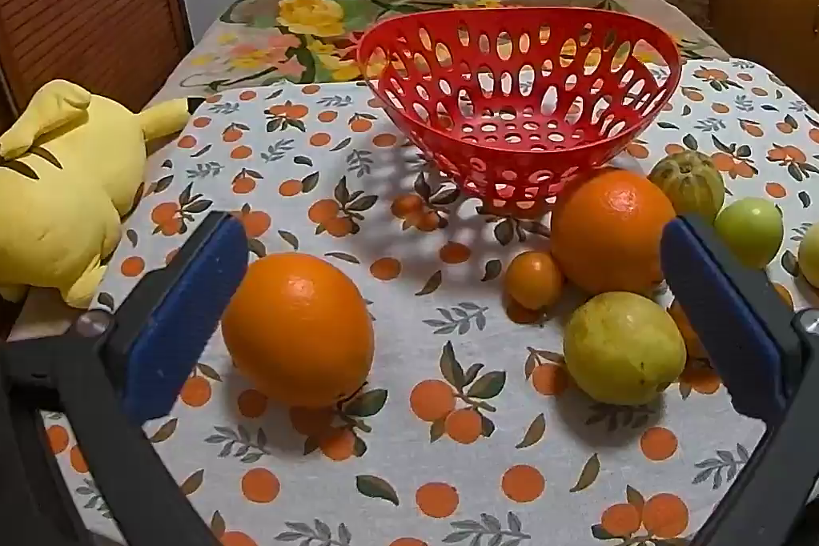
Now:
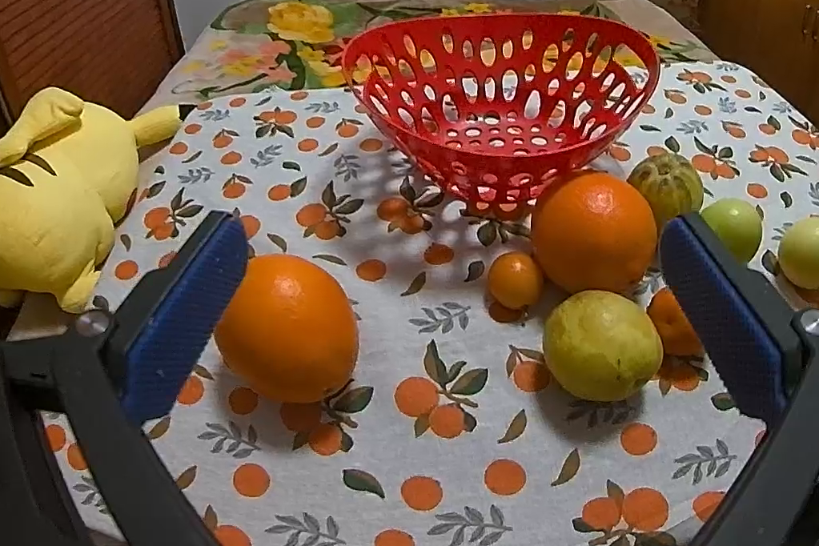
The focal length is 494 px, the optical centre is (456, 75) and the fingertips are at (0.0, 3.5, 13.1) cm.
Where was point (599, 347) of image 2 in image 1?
[623, 350]
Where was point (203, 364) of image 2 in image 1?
[210, 365]
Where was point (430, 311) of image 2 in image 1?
[446, 312]
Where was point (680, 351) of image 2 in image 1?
[702, 353]
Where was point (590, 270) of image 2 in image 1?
[611, 270]
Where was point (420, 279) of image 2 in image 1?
[436, 278]
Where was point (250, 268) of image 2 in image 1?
[256, 268]
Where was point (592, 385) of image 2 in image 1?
[613, 388]
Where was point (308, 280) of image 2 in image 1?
[321, 279]
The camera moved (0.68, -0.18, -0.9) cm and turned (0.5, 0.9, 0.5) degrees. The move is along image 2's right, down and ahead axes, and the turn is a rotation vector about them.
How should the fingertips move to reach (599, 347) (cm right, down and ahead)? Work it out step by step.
Same point in image 1: (623, 350)
Lens distortion: too large to triangulate
Depth: about 20.2 cm
Right of the camera: about 6.8 cm
Down from the camera: about 13.0 cm
From the fingertips = (right, down, depth) - fingertips = (6.8, 13.0, 20.2) - (0.0, 3.5, 13.1) = (6.8, 9.5, 7.1) cm
Between the fingers? no
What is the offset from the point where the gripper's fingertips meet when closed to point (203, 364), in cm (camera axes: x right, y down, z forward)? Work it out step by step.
Same point in image 1: (210, 365)
Lens distortion: too large to triangulate
Depth: about 23.4 cm
Right of the camera: about -15.4 cm
Down from the camera: about 17.7 cm
From the fingertips = (right, down, depth) - fingertips = (-15.4, 17.7, 23.4) - (0.0, 3.5, 13.1) = (-15.4, 14.2, 10.3) cm
Between the fingers? no
